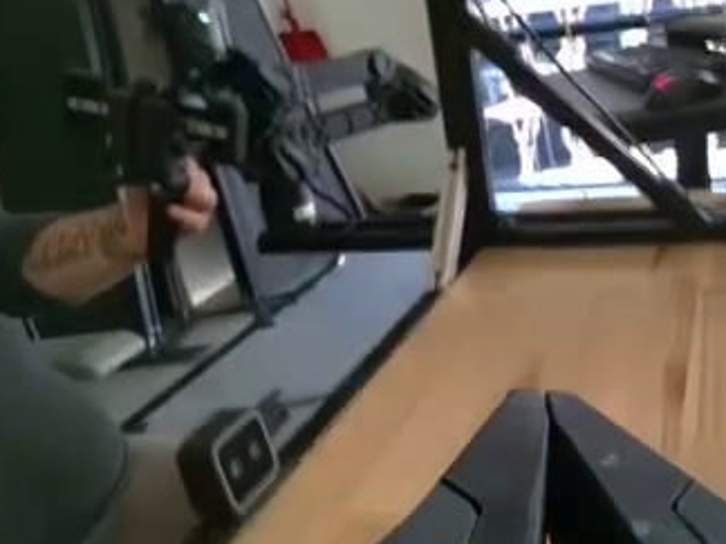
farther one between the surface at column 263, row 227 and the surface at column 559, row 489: surface at column 263, row 227
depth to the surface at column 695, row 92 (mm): 1025
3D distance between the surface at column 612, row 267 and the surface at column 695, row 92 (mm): 517
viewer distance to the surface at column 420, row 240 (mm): 821
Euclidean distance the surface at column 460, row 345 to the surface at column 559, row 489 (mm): 497
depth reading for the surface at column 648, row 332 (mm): 529
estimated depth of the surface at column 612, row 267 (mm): 662
